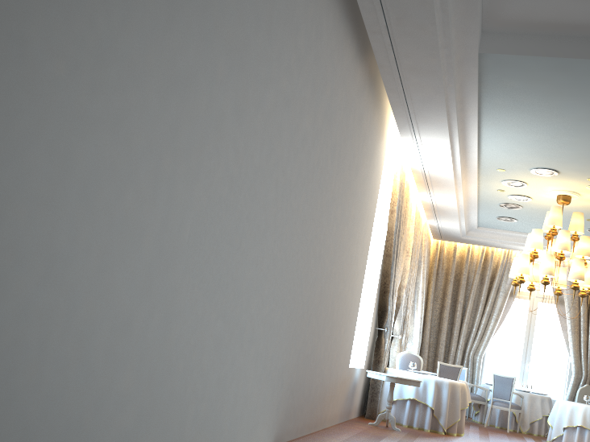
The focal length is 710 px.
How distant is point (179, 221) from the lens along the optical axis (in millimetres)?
3979

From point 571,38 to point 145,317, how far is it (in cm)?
572

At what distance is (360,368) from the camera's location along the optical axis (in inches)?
430

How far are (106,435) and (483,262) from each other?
1496 centimetres

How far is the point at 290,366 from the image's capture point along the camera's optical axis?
680cm

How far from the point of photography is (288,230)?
612 cm

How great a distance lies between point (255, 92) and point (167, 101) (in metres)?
1.31

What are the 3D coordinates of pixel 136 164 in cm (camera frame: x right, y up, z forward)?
(-76, 27, 343)

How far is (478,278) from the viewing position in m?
17.3

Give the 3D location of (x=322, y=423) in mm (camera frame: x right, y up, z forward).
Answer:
(337, -2462, 8667)

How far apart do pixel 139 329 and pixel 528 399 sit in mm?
13024

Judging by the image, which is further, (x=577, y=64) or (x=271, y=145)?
(x=577, y=64)

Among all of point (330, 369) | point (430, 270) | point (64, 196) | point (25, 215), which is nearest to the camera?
point (25, 215)

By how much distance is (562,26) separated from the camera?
732 centimetres

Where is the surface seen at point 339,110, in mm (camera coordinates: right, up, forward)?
(453, 1123, 7322)

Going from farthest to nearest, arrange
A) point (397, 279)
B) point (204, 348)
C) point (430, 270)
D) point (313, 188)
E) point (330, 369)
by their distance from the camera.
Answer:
1. point (430, 270)
2. point (397, 279)
3. point (330, 369)
4. point (313, 188)
5. point (204, 348)

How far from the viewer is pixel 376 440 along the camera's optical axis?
28.2 feet

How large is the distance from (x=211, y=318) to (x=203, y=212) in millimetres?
779

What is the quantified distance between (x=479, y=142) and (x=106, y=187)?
8.25 meters

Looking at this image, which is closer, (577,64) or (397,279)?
(577,64)

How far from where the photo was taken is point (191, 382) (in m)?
4.46

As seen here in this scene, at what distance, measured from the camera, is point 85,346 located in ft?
10.5

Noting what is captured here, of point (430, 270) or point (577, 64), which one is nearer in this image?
point (577, 64)
